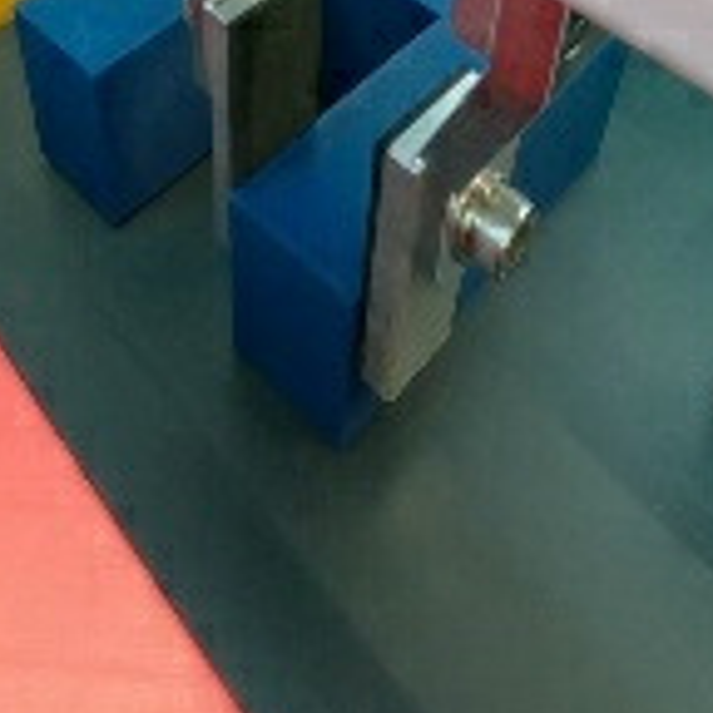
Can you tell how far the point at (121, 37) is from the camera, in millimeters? approximately 179mm
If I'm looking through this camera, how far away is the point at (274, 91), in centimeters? approximately 15.2cm
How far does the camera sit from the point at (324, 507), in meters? approximately 0.144m
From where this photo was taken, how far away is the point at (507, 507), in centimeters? approximately 14.8cm
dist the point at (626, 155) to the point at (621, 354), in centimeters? approximately 5.4cm
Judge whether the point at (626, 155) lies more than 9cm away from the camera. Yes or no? yes
